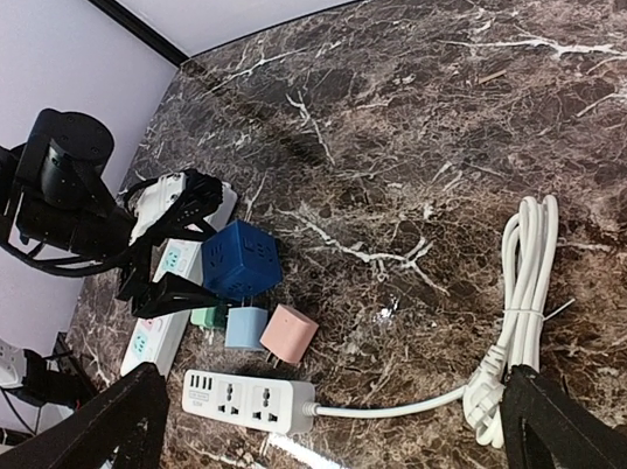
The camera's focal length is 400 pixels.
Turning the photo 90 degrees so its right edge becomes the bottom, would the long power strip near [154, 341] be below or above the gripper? Above.
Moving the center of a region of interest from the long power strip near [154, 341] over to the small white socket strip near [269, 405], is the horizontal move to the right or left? Right.
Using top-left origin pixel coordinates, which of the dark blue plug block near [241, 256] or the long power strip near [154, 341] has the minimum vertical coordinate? The dark blue plug block.
